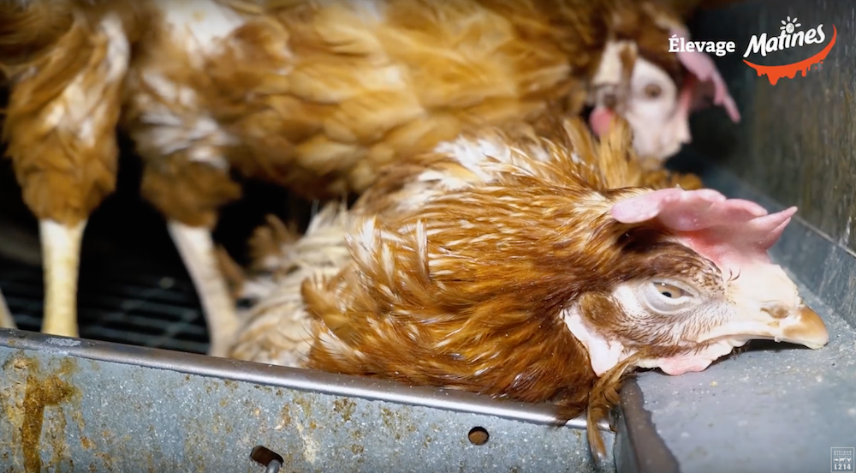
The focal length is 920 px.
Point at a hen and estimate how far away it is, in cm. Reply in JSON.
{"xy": [526, 274], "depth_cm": 25.6}
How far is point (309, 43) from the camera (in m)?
0.358
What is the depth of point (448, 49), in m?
0.360
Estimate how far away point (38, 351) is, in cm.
25.5
